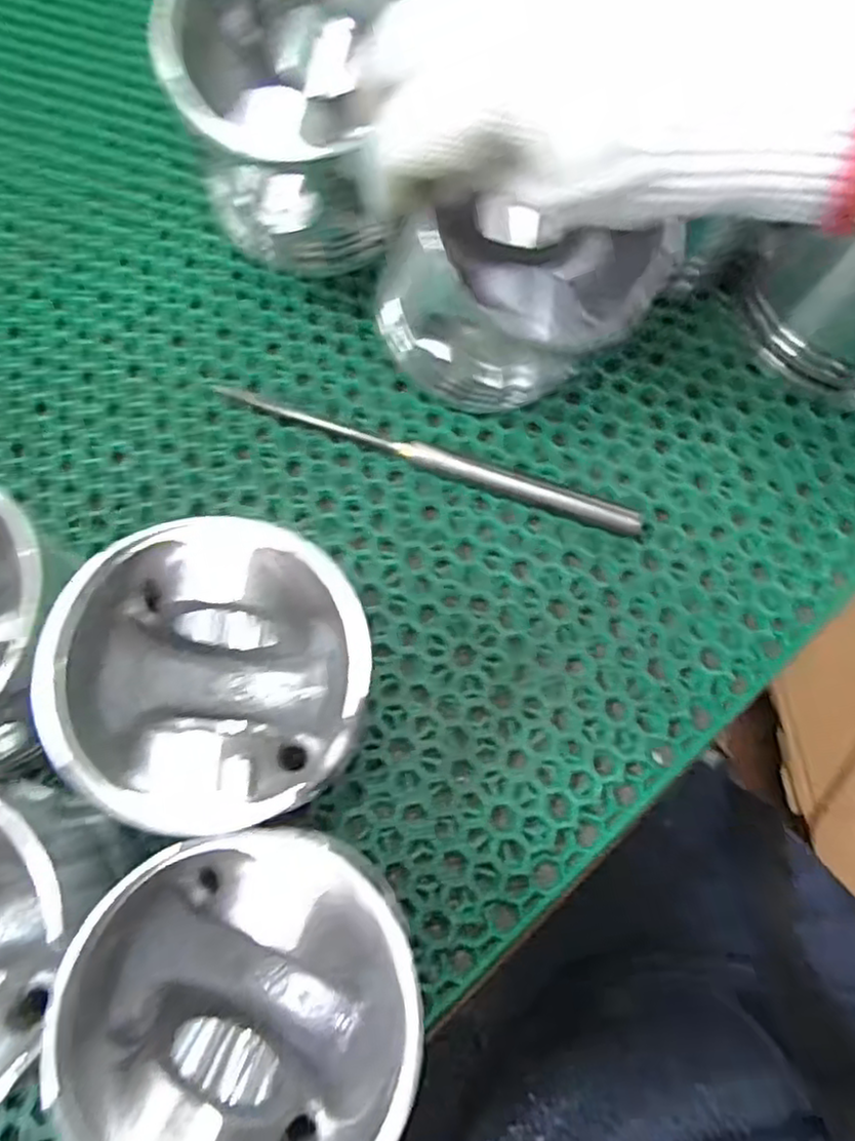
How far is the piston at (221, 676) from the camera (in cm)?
23.4
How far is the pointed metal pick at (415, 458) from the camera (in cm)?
29.5
